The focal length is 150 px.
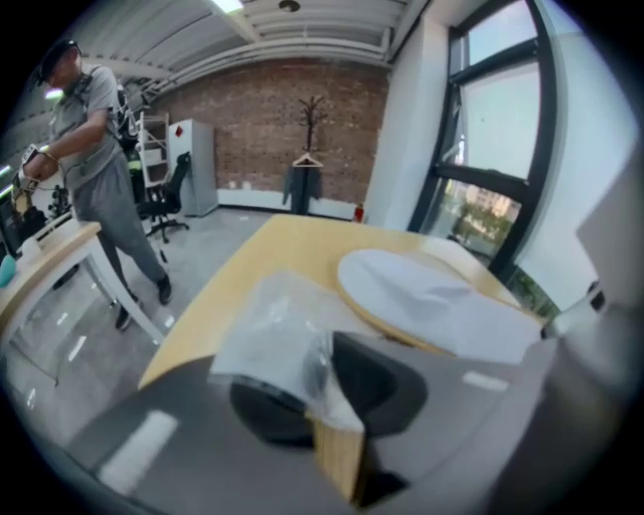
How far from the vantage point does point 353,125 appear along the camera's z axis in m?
1.737

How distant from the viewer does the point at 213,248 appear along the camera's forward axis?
1.457 metres

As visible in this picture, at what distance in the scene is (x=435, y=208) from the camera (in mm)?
1183

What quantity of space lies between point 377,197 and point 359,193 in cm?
67.9

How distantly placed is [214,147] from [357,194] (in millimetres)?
2588

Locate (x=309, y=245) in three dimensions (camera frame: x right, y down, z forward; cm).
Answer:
(-2.8, -2.0, 28.9)

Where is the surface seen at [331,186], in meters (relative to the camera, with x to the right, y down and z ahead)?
(0.121, -1.099, 2.255)

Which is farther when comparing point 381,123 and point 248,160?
point 248,160

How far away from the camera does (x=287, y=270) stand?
0.219 m

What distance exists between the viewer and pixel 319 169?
6.970 ft

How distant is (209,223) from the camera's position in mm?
1936

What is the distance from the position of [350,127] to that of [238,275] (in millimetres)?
2491

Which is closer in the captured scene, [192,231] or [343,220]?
[192,231]

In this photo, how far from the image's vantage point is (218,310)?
145mm

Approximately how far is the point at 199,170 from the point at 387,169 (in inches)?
104.21

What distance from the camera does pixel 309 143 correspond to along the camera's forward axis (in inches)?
67.66

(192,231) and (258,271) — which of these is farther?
(192,231)

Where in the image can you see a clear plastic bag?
(267,327)
